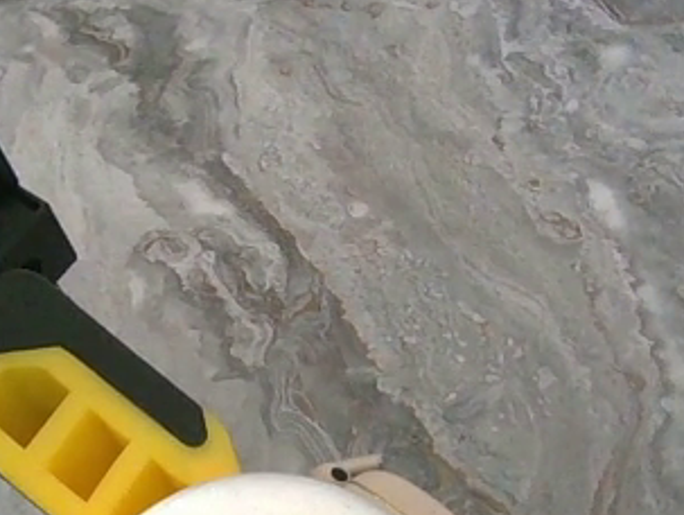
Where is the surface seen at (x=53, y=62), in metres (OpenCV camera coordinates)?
(-0.184, -0.125, 0.551)

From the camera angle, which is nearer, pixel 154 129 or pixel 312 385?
pixel 312 385

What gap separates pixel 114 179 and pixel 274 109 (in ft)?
0.323

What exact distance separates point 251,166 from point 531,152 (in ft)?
0.465

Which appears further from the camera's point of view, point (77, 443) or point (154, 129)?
point (154, 129)

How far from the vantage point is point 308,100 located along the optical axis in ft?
1.652

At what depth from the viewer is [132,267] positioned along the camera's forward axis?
430mm

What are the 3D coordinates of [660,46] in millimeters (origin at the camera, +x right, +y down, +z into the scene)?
(168, -112, 510)

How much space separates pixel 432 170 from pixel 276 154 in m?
0.082

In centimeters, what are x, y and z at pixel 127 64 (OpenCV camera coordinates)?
(-13.3, -12.0, 54.1)

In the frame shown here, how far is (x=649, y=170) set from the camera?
17.69 inches

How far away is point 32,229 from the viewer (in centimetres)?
15.7

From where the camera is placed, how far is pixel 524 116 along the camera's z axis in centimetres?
48.1

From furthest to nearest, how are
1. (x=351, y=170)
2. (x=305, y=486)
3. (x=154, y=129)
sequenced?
1. (x=154, y=129)
2. (x=351, y=170)
3. (x=305, y=486)

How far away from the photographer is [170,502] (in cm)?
10.2

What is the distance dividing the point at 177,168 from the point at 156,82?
80mm

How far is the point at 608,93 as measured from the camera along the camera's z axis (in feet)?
1.600

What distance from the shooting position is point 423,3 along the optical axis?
0.556 meters

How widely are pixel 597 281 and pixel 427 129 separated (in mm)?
126

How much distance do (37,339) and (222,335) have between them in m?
0.276

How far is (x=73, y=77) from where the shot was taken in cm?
53.8

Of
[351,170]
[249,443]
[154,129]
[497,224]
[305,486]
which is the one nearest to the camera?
[305,486]

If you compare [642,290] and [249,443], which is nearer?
[249,443]
